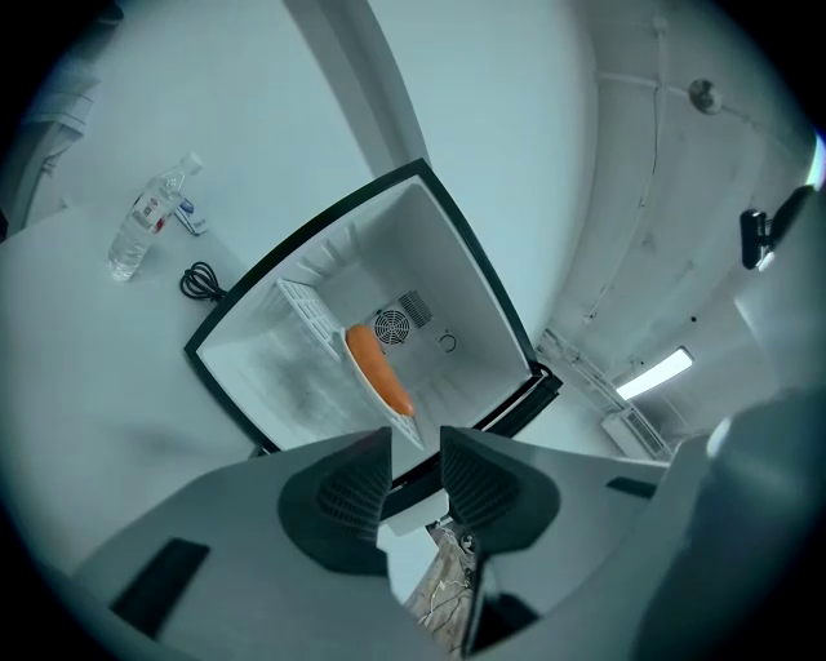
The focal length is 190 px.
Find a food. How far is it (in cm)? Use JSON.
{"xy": [365, 350], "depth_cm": 29.3}
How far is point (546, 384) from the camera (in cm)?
29.5
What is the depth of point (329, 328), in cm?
31.5
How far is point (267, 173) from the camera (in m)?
0.413
